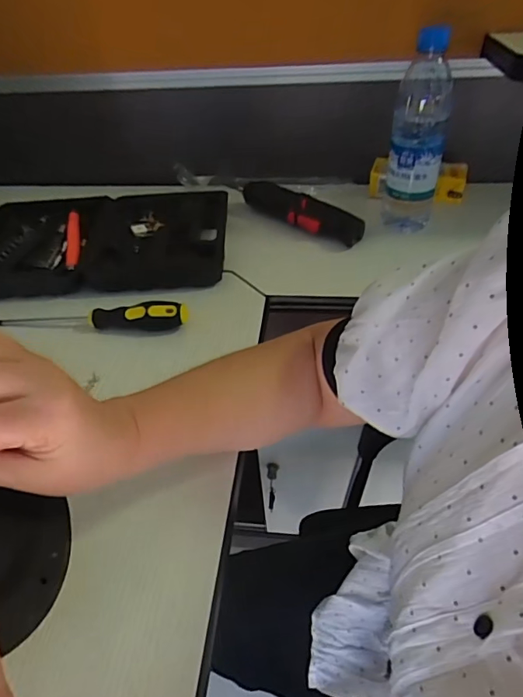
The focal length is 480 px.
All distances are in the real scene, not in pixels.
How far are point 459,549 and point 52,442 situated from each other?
222 mm

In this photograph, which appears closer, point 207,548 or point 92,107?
point 207,548

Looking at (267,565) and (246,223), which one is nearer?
(267,565)

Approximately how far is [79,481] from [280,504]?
65.1 centimetres

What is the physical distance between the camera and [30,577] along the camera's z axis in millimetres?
250

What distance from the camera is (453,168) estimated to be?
685mm

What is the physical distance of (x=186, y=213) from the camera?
67.4cm

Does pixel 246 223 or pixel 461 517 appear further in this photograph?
pixel 246 223

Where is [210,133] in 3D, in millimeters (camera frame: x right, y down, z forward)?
(-79, -332, 742)

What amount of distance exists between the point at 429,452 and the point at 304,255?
0.35 meters

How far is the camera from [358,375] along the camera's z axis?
34.2cm

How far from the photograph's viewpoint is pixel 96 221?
2.178 ft

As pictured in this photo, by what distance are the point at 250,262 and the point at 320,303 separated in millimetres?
112

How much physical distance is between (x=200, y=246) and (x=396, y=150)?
262mm

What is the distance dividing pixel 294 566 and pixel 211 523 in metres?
0.26

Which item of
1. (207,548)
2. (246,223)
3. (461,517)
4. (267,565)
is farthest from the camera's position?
(246,223)

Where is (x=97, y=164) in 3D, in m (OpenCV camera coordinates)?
(-0.273, -0.306, 0.797)

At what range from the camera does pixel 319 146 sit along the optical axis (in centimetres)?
75.2

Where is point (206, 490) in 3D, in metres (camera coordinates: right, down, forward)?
(-0.044, 0.112, 0.376)

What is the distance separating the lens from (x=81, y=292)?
57.4 centimetres

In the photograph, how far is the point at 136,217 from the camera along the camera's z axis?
0.68 meters

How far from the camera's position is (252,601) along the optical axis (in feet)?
1.73

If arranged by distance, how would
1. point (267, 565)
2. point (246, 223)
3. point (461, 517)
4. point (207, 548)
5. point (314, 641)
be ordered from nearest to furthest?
point (461, 517)
point (207, 548)
point (314, 641)
point (267, 565)
point (246, 223)
